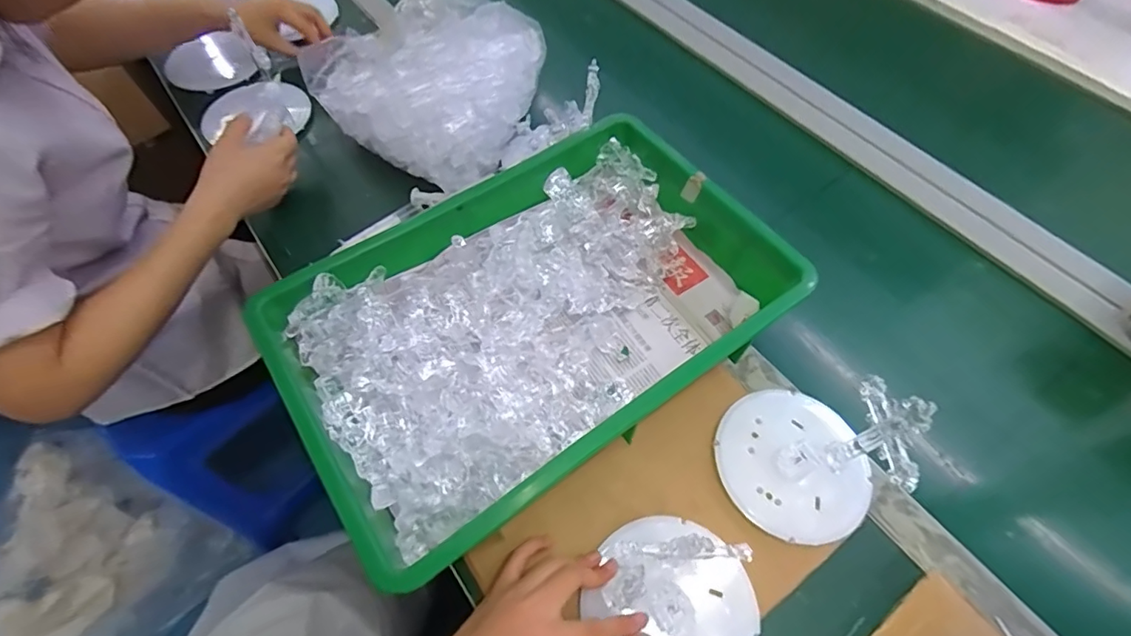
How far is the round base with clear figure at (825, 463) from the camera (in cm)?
41.2
